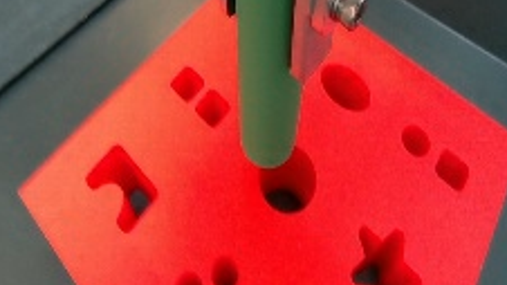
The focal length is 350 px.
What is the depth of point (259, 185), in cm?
21.3
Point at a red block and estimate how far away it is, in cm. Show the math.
Position in the image: (360, 259)
Endpoints: (43, 166), (484, 249)
Span in pixels = sqrt((484 - 43)^2 + (249 - 166)^2) = 449 px
Real span: about 26.4 cm
Distance = focal length * real span / span in pixels = 350 * 26.4 / 449 = 20.6 cm
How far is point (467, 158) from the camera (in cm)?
22.2
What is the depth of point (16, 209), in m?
0.255
